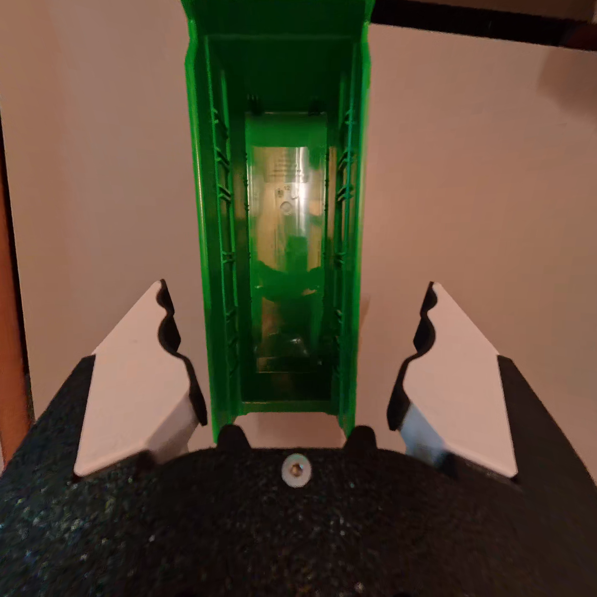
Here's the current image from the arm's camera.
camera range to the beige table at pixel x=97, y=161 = 24.2 cm.
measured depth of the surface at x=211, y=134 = 16.3 cm.
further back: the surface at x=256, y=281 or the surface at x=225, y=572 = The surface at x=256, y=281.
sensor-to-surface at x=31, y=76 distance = 22.8 cm.
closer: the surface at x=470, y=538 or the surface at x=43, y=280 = The surface at x=470, y=538.
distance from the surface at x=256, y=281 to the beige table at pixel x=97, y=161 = 19.2 cm.
